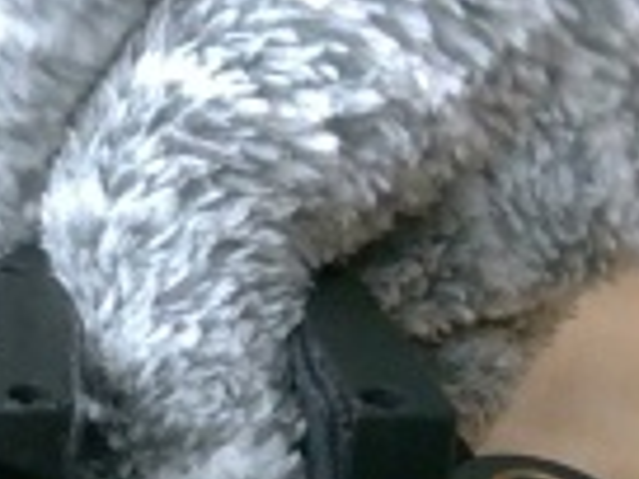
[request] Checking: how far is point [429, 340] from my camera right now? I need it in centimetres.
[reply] Estimated at 10.6 centimetres.
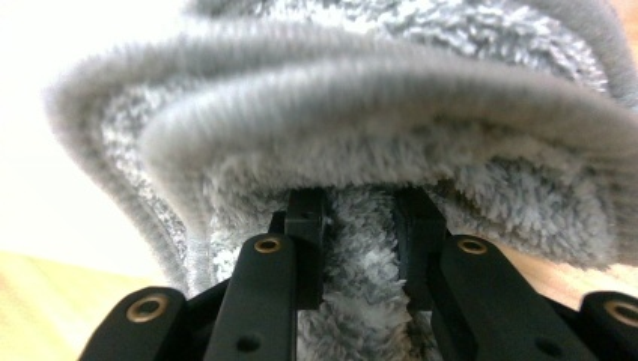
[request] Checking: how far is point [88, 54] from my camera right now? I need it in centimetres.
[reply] Estimated at 7.9 centimetres.
